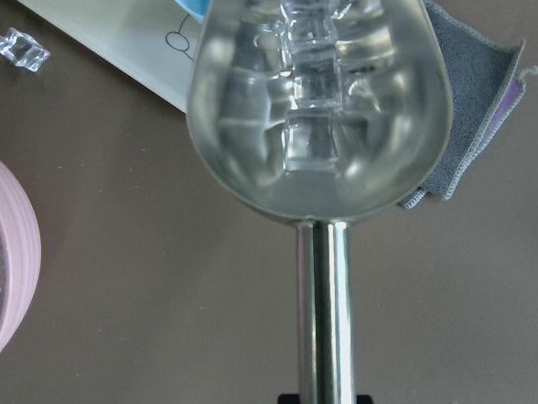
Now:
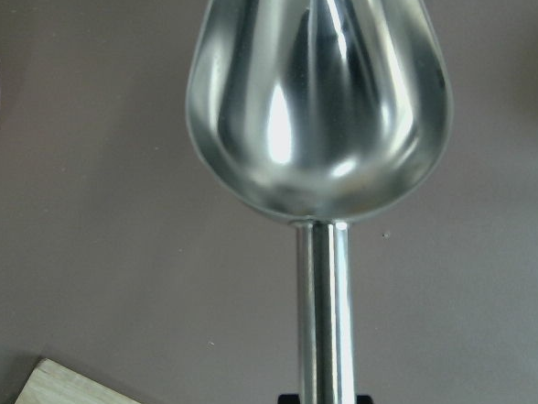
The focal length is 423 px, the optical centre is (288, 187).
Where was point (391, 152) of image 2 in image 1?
moved
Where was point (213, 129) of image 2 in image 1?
moved
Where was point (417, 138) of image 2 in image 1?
moved
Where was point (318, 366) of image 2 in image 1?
on the gripper
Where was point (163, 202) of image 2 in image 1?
[198, 365]
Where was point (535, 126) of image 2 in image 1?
out of view
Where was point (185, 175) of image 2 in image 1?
[223, 335]
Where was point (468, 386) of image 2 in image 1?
out of view
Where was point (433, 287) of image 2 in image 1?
out of view
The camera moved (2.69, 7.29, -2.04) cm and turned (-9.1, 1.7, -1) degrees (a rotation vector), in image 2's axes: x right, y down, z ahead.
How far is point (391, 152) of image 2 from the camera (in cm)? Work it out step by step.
Match in image 1: it moved, so can't triangulate
Depth ≈ 13.0 cm
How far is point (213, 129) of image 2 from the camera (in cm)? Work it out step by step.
Match in image 1: it moved, so can't triangulate
Depth ≈ 13.7 cm
